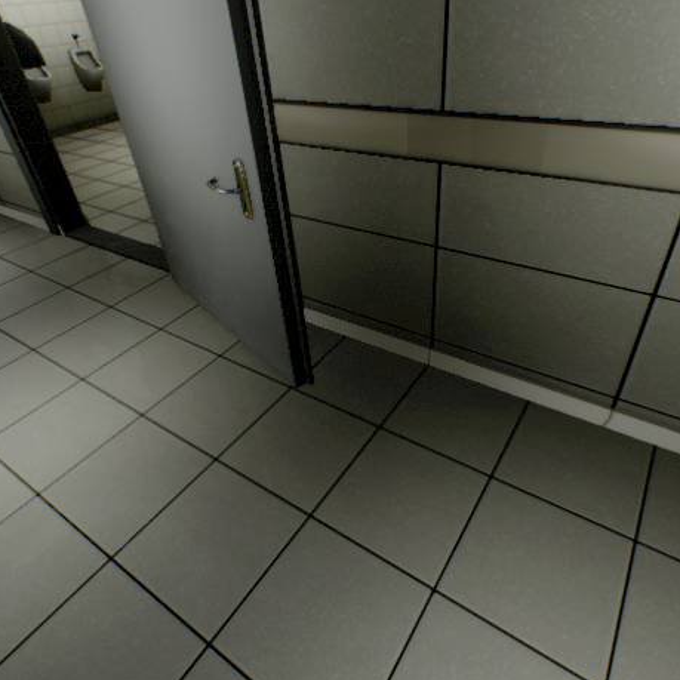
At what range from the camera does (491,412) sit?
82.5 inches

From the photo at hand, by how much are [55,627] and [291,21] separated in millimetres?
2278

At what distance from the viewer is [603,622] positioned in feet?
4.62

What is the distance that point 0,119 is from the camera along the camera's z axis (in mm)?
3531

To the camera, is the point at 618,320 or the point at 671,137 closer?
the point at 671,137

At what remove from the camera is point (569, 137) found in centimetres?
145

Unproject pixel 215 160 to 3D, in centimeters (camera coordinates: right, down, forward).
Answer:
(-49, -71, 187)

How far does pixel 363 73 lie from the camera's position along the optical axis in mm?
1767

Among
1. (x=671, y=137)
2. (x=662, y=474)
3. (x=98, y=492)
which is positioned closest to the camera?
(x=671, y=137)

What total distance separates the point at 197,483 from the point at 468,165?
1.60 m

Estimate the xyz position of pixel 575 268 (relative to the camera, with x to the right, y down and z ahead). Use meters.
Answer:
(0.86, -0.26, 1.71)

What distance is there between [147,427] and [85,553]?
1.94 feet

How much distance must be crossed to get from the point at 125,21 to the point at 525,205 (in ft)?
5.89

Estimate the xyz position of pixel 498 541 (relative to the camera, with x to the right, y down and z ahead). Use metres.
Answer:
(0.55, 0.69, 1.63)

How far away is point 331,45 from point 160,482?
1.84 metres

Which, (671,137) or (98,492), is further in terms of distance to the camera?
(98,492)

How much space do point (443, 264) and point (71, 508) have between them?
1.79 m

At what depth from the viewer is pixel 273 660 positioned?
1411 millimetres

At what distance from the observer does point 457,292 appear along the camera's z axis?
2066mm

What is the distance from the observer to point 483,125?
1.58 meters

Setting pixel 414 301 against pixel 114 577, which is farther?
pixel 414 301

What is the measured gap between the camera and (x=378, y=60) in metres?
1.71

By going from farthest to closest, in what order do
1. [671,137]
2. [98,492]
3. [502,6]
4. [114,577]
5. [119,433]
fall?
[119,433], [98,492], [114,577], [502,6], [671,137]
